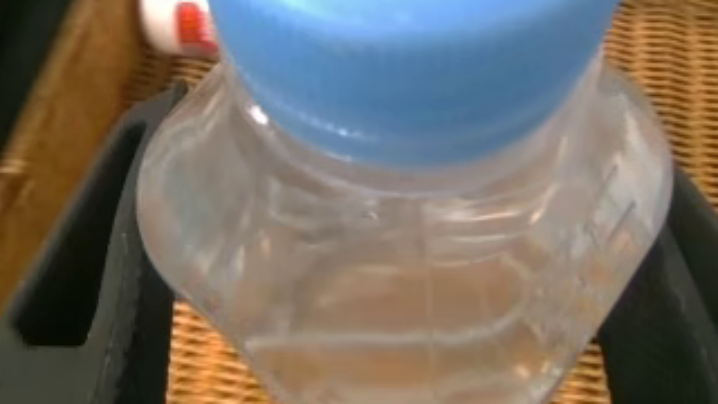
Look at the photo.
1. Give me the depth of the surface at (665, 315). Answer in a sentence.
The estimated depth of the surface at (665, 315) from the camera is 99 millimetres.
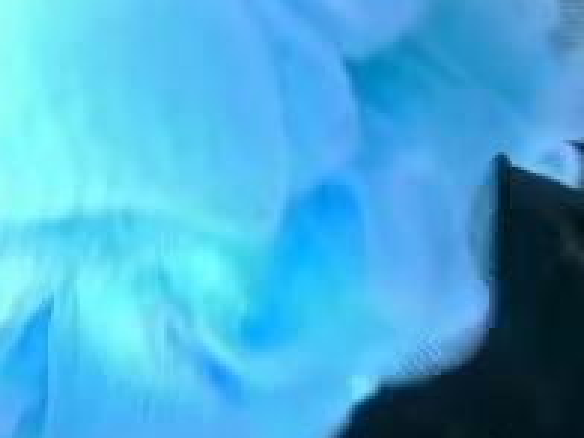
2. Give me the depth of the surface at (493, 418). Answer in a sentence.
The estimated depth of the surface at (493, 418) from the camera is 270 millimetres.
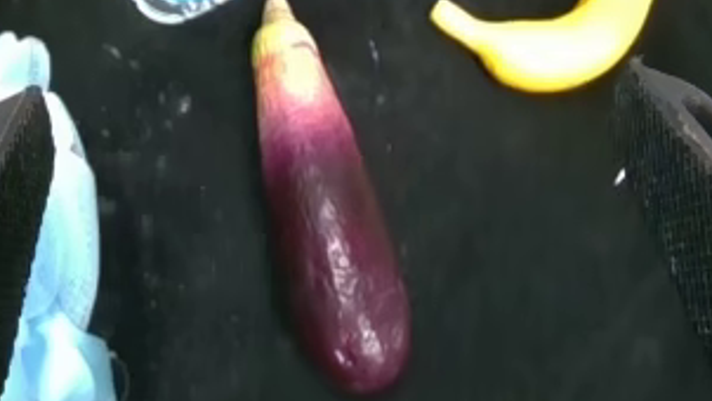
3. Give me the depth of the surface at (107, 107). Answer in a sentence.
The estimated depth of the surface at (107, 107) from the camera is 292 millimetres.
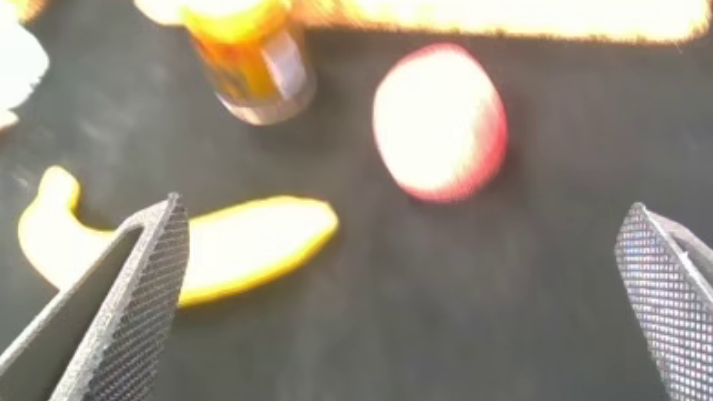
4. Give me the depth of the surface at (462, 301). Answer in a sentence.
The estimated depth of the surface at (462, 301) from the camera is 311 millimetres.
